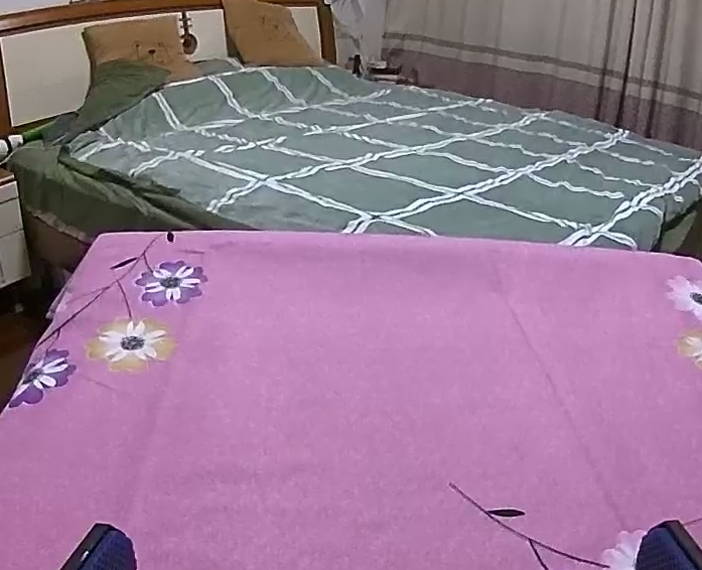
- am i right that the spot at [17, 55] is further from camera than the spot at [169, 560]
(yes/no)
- Yes.
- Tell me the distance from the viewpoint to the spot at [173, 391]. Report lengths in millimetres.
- About 404 mm from the camera.
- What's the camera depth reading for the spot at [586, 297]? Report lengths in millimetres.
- Estimated at 539 mm.
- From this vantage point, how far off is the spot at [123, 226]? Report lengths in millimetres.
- 1489 mm, roughly.
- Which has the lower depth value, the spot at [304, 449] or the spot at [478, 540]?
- The spot at [478, 540] is nearer the lens.
